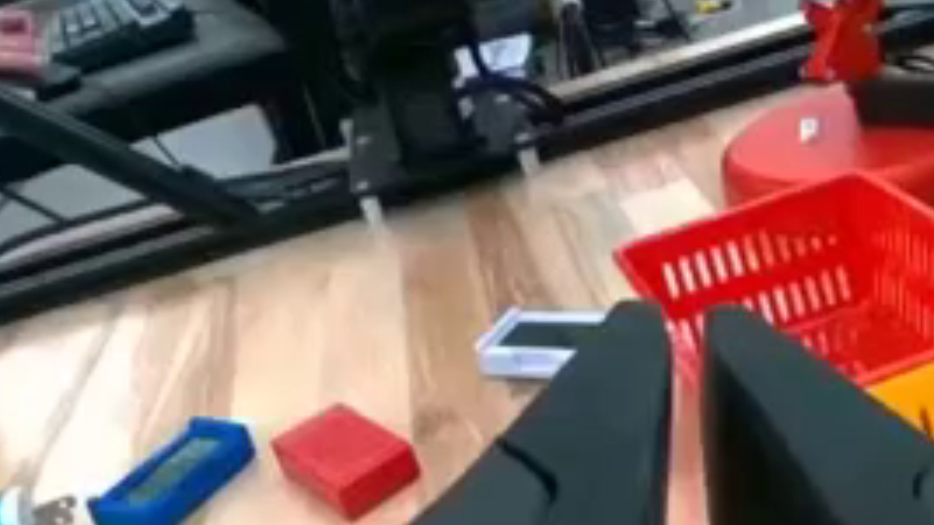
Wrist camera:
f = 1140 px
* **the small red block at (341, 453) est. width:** 3.7 centimetres.
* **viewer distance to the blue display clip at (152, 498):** 45.6 centimetres.
